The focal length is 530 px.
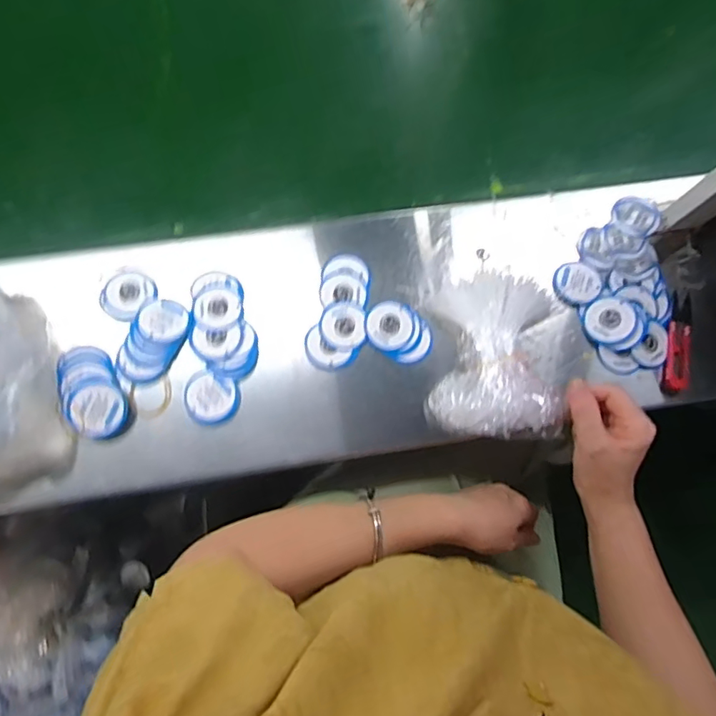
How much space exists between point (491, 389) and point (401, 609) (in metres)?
0.233

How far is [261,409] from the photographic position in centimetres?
49.1

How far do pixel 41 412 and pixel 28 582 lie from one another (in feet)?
1.307

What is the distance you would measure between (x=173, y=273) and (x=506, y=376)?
1.087 ft

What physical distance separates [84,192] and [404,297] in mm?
364

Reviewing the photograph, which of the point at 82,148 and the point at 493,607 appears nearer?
the point at 493,607

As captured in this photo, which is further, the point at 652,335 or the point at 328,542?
the point at 652,335

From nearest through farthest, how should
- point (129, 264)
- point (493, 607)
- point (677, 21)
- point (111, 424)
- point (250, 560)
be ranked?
point (493, 607) < point (250, 560) < point (111, 424) < point (129, 264) < point (677, 21)

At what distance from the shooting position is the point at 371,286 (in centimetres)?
52.6

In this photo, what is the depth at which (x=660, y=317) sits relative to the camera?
527 mm

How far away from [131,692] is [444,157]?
0.553 metres

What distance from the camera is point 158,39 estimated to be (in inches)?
24.24

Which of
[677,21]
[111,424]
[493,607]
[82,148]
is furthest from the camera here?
[677,21]

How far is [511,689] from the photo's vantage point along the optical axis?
0.966 feet

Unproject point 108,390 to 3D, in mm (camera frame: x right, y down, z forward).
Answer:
(-223, 29, 478)

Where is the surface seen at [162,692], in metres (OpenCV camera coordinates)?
(-0.081, 0.139, 0.223)

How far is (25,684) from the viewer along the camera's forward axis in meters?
0.718

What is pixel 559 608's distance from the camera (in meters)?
0.372

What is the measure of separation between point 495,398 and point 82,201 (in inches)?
18.59

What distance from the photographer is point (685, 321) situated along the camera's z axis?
53.8 cm

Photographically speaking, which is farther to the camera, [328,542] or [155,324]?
[155,324]

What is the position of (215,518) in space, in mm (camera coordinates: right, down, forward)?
(-226, 254, 847)

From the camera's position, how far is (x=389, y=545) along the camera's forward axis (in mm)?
437
